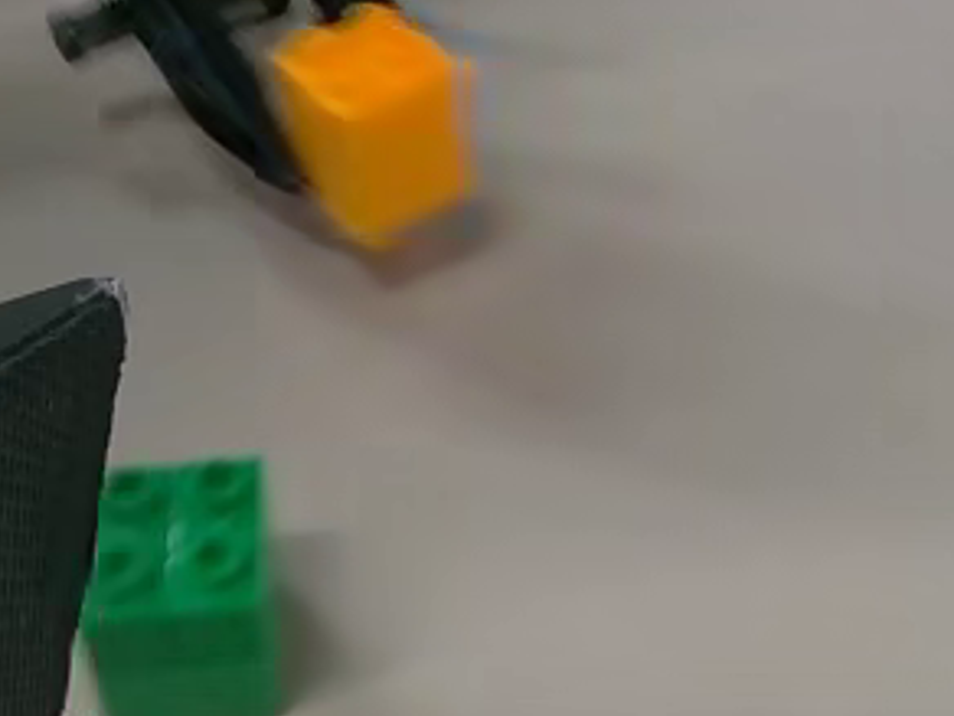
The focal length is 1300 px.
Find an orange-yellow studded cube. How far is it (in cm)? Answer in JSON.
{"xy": [374, 96], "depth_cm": 29.6}
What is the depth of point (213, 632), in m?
0.214
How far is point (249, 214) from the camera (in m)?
0.333
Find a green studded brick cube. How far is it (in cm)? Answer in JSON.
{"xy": [178, 626], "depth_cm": 21.2}
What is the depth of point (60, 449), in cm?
8.7
